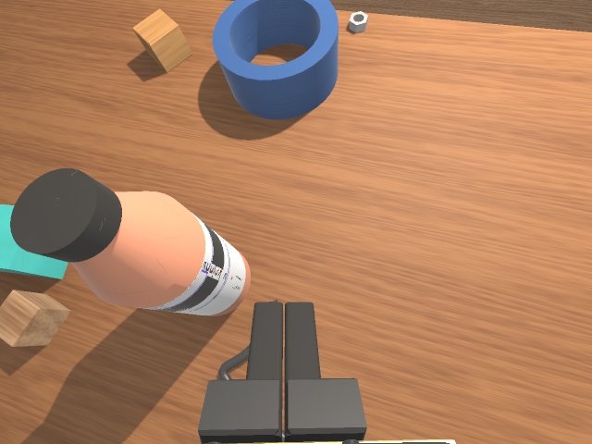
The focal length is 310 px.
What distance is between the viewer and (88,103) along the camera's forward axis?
319mm

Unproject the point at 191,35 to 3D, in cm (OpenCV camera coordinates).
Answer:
(-11.1, -19.8, 33.4)

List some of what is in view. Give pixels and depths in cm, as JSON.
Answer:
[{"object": "nut", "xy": [358, 21], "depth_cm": 31.2}, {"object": "cube", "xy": [163, 40], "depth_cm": 29.4}, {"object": "block", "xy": [30, 318], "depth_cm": 22.0}, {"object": "bottle", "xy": [130, 245], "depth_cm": 11.9}]

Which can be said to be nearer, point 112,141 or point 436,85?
point 436,85

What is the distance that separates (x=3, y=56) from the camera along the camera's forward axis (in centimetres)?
35.8

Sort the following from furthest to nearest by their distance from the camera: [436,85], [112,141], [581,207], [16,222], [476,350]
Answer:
[112,141]
[436,85]
[581,207]
[476,350]
[16,222]

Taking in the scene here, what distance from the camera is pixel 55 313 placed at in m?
0.237

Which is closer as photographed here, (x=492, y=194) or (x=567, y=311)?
(x=567, y=311)

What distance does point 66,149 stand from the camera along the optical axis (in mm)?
303

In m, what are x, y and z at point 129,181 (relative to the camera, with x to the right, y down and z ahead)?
(-0.150, -0.036, 0.282)

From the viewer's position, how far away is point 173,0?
0.355 meters

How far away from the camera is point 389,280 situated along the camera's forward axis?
228 millimetres

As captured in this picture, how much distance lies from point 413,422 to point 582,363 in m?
0.112

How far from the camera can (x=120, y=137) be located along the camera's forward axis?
300 mm

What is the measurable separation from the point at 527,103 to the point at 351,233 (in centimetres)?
18.5

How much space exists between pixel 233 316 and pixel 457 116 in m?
0.244

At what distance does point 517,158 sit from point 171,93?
1.025 ft

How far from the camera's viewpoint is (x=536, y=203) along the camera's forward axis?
233mm
